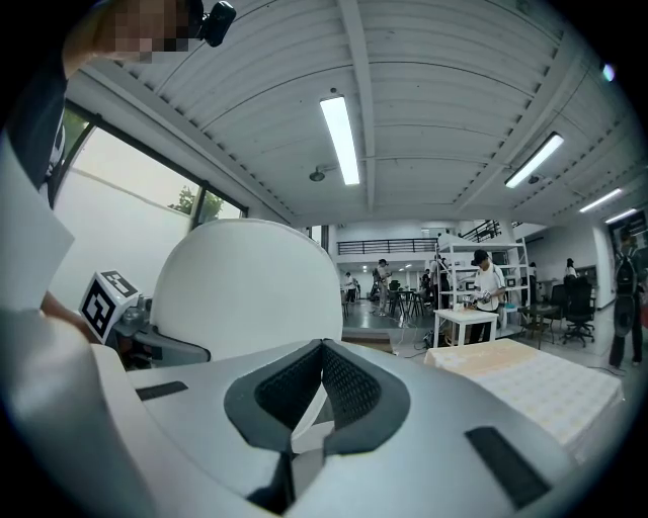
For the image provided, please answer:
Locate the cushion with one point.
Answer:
[249,287]

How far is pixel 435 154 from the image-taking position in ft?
4.982

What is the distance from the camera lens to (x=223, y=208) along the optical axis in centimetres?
215.8

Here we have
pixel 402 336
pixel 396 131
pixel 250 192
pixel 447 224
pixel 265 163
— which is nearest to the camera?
pixel 396 131

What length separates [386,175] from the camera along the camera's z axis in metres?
2.118

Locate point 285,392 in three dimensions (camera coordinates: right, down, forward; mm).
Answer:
(-19, 66, 63)

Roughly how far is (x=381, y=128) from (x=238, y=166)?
1945mm

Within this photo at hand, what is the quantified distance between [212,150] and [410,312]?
17.702ft

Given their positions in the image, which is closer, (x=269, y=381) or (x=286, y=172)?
(x=269, y=381)

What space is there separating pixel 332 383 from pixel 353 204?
11.004ft

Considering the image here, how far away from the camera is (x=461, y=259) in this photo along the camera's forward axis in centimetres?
227.4

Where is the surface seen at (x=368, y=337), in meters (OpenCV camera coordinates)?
(0.868, 1.411, 2.673)

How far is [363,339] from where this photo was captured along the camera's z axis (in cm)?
262.5

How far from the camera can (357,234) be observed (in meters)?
4.765

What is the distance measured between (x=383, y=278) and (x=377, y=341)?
2.010 metres

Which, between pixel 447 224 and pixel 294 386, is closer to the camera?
pixel 294 386

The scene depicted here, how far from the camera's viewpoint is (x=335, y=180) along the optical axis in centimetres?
231.5

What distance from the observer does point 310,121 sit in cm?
128.4
